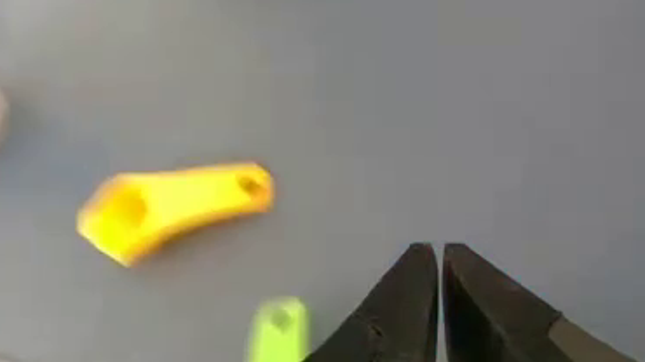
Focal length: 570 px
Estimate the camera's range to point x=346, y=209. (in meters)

0.341 m.

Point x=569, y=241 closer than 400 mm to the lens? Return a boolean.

True

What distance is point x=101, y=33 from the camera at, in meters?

0.535 m.

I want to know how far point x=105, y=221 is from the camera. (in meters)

0.402 m.

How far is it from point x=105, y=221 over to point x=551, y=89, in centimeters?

30.3 cm.

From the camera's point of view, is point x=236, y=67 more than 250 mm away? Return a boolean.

True

